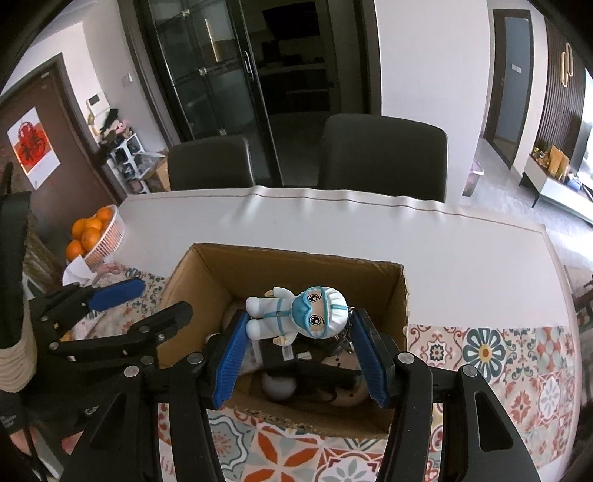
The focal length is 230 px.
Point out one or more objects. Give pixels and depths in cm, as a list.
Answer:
- box (401, 296): 18.1 cm

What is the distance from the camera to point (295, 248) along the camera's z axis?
1.399 feet

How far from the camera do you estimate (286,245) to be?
43.4cm

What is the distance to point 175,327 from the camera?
0.128 metres

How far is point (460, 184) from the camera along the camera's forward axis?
46.00 inches

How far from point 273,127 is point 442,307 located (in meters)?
3.032

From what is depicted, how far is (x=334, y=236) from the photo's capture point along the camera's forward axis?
0.430 meters

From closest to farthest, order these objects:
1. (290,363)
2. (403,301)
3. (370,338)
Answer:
1. (370,338)
2. (403,301)
3. (290,363)

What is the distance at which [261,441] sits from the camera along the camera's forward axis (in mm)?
229

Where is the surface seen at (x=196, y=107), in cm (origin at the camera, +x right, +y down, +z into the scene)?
(-75.9, -108.7, 129.4)

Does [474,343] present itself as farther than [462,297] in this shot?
No

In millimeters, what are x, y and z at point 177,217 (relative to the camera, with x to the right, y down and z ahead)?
(-333, -104, 557)

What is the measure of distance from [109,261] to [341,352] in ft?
1.888

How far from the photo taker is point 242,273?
0.884ft

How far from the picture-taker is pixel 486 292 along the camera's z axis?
30.0 cm

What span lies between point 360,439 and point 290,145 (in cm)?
247.2

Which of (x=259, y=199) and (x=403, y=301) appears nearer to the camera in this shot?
(x=403, y=301)

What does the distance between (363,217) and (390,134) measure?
0.962 ft
